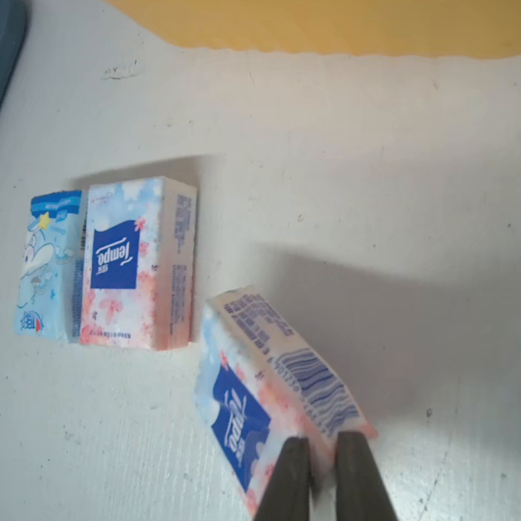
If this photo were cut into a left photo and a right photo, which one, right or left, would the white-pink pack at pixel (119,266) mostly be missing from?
right
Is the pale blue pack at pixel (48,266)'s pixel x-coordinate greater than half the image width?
no
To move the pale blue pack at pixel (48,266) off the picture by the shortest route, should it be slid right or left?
left
